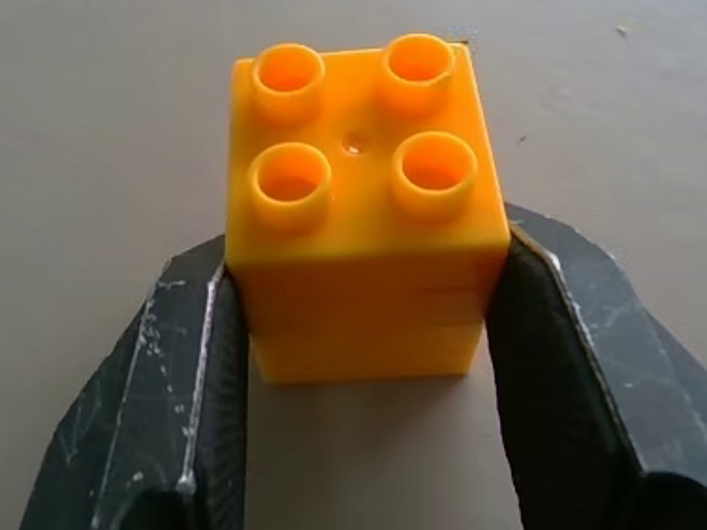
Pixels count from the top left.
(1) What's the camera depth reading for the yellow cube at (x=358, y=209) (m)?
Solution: 0.085
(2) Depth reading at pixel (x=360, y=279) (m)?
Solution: 0.086
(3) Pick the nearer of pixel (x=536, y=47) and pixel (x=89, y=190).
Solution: pixel (x=89, y=190)
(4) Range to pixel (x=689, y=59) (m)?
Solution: 0.147
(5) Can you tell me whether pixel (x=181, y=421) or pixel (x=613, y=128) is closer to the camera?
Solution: pixel (x=181, y=421)
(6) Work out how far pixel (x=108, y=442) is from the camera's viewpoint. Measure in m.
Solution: 0.063
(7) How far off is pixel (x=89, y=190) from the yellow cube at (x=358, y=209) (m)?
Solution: 0.064
